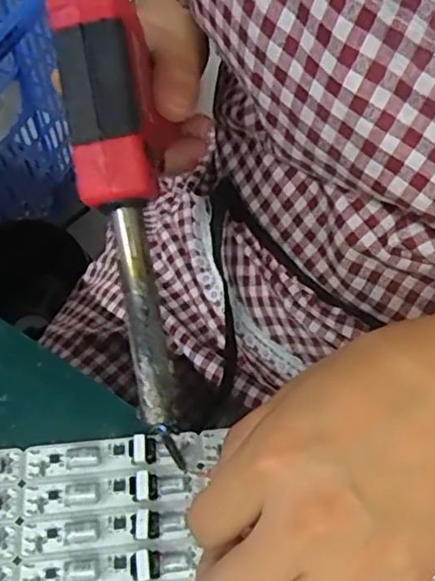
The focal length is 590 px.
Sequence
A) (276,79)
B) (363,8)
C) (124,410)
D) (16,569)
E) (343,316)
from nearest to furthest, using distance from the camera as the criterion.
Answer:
1. (363,8)
2. (276,79)
3. (16,569)
4. (124,410)
5. (343,316)

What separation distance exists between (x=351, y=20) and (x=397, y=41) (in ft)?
0.050

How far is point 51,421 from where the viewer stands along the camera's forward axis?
268mm

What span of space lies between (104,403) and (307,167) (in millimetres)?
137

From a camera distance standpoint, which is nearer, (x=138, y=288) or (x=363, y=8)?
(x=363, y=8)

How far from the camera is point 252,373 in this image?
0.384 metres

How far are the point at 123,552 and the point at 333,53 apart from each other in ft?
0.668

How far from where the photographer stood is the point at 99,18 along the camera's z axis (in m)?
0.221

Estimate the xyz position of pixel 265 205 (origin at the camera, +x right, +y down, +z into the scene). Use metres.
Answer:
(0.026, -0.045, 0.315)

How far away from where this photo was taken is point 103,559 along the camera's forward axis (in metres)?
0.240

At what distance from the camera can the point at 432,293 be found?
0.274 meters

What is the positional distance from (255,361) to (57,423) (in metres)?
0.147

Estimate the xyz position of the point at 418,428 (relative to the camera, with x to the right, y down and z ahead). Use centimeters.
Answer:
(6.3, 4.3, 18.3)

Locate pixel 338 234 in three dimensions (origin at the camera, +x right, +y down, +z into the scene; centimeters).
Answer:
(5.6, -2.6, 27.4)

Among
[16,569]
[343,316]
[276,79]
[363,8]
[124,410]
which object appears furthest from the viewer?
[343,316]

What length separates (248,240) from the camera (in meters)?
0.364

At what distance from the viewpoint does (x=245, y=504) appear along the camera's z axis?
0.187 m

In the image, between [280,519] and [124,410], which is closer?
[280,519]

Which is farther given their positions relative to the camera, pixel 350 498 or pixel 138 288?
pixel 138 288

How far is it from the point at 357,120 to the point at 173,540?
17.8 centimetres

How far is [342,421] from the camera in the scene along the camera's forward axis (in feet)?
0.602

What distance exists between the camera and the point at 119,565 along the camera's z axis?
23.9 centimetres
